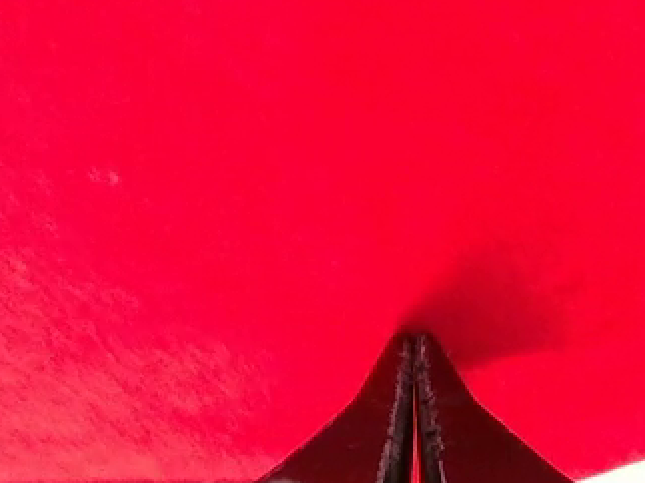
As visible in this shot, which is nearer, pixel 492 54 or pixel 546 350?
pixel 492 54

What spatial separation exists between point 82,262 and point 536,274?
0.266ft

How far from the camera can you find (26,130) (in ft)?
0.440

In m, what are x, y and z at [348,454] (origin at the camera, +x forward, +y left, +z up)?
(0.092, -0.003, -0.025)

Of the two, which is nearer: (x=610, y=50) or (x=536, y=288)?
(x=610, y=50)

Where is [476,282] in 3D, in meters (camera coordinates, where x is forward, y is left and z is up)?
(0.139, -0.028, -0.007)

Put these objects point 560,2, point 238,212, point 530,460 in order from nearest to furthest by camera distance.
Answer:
1. point 530,460
2. point 560,2
3. point 238,212

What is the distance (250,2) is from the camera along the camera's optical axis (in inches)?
4.64

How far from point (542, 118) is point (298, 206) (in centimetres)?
4.3

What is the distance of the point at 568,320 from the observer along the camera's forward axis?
0.141 metres

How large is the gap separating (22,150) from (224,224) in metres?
0.035

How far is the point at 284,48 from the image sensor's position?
0.121 meters

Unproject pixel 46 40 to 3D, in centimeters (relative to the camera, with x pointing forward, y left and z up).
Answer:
(12.5, 4.2, 3.1)

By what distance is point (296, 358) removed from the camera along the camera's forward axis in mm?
154

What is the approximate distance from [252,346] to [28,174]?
0.163 ft

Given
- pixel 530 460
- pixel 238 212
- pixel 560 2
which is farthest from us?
pixel 238 212

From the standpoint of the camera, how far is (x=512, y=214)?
0.130 m

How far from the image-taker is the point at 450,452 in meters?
0.092

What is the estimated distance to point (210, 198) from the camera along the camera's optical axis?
137mm

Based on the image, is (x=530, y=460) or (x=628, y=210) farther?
(x=628, y=210)

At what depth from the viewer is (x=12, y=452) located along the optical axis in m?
0.179

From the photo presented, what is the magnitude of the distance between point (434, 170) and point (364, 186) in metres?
0.012
